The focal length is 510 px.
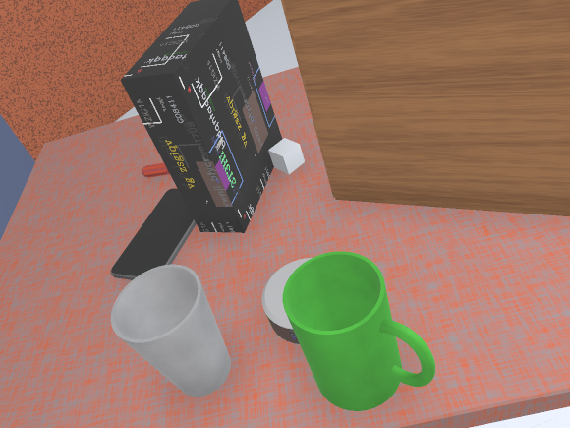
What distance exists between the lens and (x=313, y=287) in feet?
1.380

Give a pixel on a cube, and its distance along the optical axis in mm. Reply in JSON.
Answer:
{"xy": [286, 155], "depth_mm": 664}

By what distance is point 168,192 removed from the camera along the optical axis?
710 mm

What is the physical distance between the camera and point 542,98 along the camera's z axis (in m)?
0.438

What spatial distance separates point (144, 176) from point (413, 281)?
43.7 centimetres

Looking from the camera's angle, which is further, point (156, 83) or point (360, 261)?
point (156, 83)

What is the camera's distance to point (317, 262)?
407 millimetres

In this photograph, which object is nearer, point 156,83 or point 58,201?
point 156,83

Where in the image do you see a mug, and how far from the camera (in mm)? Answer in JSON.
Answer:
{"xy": [359, 349], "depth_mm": 366}

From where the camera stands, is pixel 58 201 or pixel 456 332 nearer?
pixel 456 332

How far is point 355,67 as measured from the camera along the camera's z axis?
1.587 feet

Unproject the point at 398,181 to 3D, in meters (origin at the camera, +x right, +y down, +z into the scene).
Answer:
(0.124, -0.035, 0.563)

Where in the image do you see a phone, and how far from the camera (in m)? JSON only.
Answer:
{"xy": [156, 238], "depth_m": 0.643}

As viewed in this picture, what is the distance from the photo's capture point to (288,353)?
48.1 centimetres

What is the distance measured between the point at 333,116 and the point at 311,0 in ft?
0.397

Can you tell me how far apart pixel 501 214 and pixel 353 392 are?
257 mm

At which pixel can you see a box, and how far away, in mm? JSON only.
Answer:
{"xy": [208, 112], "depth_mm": 539}

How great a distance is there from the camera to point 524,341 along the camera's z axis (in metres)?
0.431

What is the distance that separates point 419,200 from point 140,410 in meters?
0.359

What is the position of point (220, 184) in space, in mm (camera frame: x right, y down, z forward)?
(-71, -33, 569)

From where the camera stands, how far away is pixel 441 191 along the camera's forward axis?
0.550 metres
